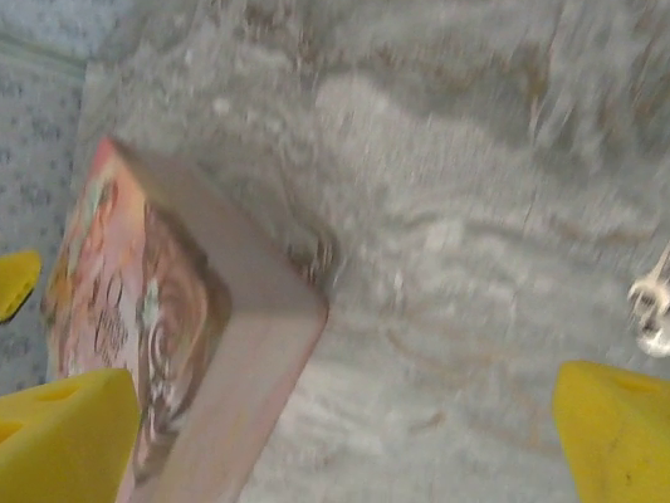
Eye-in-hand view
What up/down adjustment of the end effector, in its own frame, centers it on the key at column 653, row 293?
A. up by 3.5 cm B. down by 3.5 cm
B. down by 3.5 cm

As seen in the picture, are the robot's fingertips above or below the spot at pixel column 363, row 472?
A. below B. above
B. above

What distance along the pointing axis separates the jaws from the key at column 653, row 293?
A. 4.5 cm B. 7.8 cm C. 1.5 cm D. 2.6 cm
B. 7.8 cm

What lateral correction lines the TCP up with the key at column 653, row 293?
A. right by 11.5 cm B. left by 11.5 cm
A. right by 11.5 cm

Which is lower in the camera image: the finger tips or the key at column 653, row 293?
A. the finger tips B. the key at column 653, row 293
A. the finger tips

